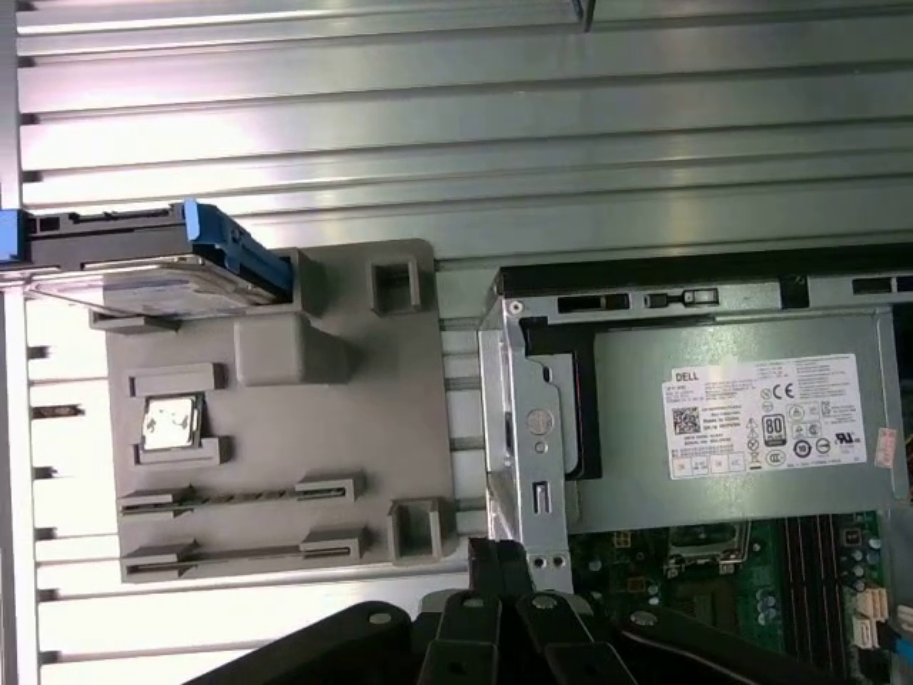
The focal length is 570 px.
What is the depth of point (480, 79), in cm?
38.4
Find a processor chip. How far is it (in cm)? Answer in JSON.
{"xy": [173, 417], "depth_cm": 35.6}
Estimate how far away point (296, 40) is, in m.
0.384
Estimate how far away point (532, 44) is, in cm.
38.5
